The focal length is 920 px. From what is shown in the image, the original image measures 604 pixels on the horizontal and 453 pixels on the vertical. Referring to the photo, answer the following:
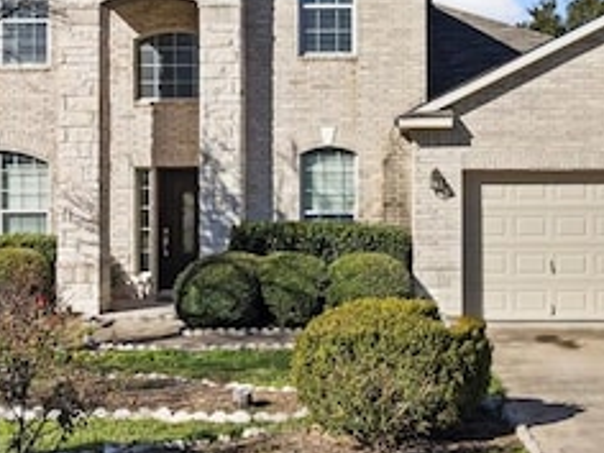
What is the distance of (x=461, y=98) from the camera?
565 inches

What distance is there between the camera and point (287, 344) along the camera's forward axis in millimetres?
13165

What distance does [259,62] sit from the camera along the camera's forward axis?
56.1 ft

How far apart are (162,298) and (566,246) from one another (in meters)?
7.96

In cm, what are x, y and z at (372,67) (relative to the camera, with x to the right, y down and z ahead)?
(132, -296, 1696)

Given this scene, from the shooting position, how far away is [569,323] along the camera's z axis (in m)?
14.2

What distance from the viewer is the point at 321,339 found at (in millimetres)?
7333

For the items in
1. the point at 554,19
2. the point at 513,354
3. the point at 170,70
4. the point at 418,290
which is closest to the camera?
the point at 513,354

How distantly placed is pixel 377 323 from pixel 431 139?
25.4 feet

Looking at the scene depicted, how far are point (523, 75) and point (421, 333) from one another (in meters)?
8.37

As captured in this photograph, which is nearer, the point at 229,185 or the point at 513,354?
the point at 513,354

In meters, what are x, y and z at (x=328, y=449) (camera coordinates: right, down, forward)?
(0.22, 1.72, 7.22)

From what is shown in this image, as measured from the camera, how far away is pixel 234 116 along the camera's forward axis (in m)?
16.6

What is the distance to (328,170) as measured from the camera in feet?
56.3

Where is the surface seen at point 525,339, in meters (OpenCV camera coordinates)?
(3.21, 1.60, 13.02)

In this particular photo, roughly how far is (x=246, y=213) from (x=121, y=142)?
287 cm

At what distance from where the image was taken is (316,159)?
17.2m

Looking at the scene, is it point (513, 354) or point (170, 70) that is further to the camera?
point (170, 70)

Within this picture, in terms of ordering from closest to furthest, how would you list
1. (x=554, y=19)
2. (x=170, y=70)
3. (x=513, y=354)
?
(x=513, y=354) → (x=170, y=70) → (x=554, y=19)

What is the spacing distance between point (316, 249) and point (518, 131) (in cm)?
397

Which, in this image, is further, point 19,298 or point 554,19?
point 554,19

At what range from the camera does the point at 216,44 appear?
16446 mm

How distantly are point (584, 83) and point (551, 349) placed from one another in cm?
460
